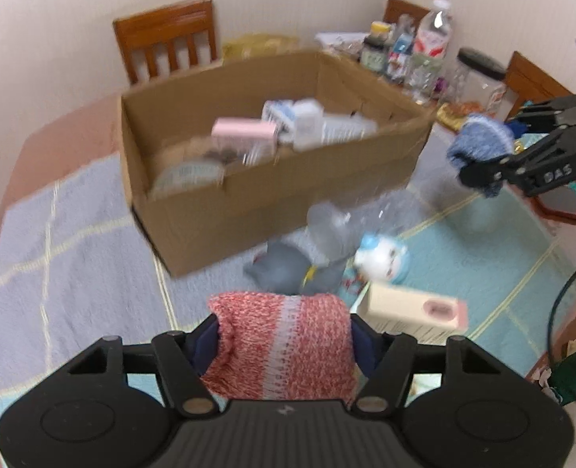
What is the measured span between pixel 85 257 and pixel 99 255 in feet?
0.064

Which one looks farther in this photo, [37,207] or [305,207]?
[37,207]

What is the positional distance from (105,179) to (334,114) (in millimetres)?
340

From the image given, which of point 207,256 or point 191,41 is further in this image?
point 191,41

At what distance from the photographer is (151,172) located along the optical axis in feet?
1.135

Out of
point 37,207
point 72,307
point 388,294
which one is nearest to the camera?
point 388,294

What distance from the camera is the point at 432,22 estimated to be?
14.96 inches

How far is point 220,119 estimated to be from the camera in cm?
38.7

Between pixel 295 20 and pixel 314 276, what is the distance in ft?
4.267

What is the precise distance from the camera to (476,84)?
14.33 inches

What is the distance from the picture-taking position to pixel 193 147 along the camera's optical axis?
37.9cm

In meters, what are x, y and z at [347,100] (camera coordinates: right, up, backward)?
(0.082, 0.185, -0.374)

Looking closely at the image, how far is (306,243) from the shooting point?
28.7cm

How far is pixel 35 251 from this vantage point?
0.271 m

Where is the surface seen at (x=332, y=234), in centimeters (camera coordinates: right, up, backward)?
(3.7, 0.0, -24.3)

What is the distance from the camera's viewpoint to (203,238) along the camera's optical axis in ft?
0.753

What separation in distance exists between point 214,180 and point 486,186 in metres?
0.194

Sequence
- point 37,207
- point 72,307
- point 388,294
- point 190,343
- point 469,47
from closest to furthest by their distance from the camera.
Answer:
point 190,343 < point 388,294 < point 72,307 < point 37,207 < point 469,47

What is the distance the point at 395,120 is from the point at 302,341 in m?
0.285

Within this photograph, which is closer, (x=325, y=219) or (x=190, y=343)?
(x=190, y=343)

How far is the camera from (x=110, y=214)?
0.305 meters

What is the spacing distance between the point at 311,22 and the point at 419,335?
4.568 ft

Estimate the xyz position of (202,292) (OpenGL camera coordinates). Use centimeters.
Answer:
(-7.6, -5.2, -25.2)
